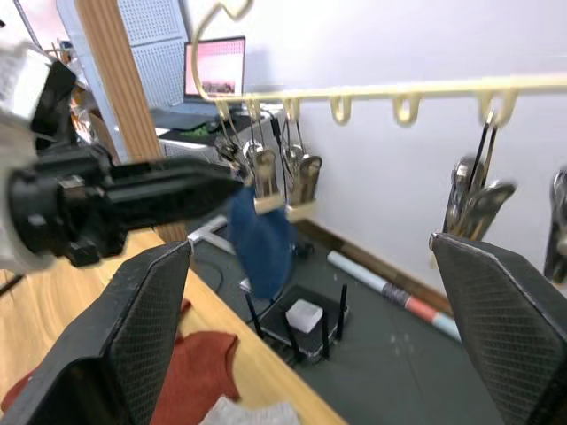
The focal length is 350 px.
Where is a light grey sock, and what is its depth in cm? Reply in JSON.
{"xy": [225, 412], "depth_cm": 28.4}
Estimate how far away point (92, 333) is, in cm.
6.1
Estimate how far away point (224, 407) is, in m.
0.29
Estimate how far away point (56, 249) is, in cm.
16.3
